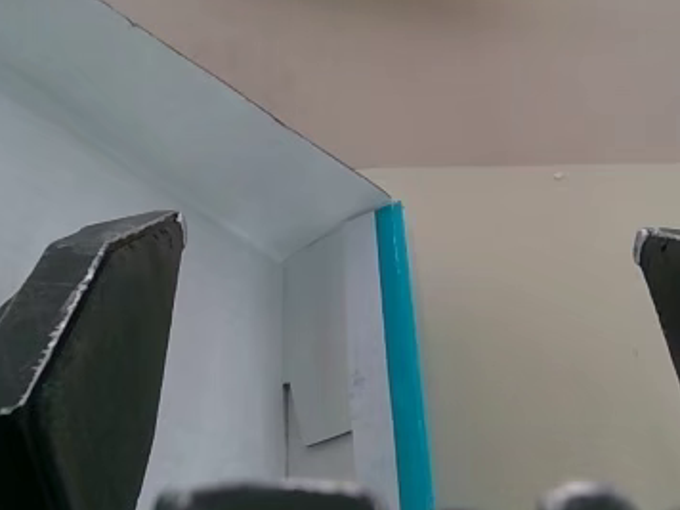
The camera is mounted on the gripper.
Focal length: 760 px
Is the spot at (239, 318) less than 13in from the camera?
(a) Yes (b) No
(a) Yes
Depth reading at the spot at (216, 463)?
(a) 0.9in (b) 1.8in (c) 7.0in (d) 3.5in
(c) 7.0in
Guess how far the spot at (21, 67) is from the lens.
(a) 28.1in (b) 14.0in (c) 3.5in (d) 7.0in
(d) 7.0in
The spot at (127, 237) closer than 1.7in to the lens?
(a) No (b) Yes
(a) No
